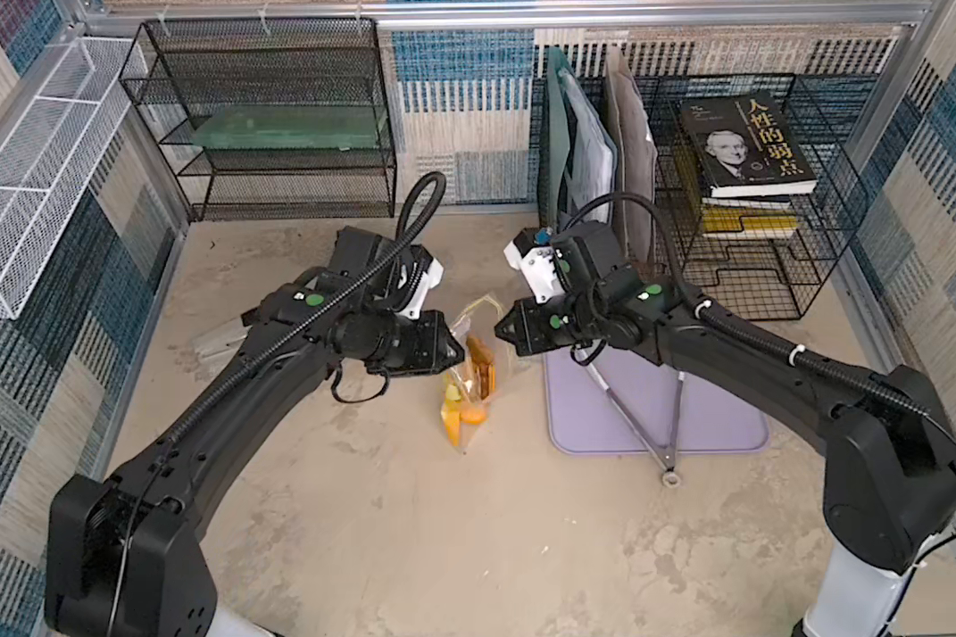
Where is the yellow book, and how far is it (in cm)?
(739, 218), 92.3 cm
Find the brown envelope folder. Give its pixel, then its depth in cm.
(632, 170), 102.4 cm
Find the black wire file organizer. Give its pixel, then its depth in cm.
(775, 174), 95.4 cm
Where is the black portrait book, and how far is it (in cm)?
(744, 147), 99.6 cm
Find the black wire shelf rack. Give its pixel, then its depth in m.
(257, 119), 0.988 m
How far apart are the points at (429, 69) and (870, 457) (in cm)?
81.8
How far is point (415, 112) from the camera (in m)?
1.119
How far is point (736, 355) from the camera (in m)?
0.570
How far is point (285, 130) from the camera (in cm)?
95.6
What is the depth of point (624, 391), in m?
0.993
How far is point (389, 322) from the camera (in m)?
0.702
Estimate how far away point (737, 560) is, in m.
0.850
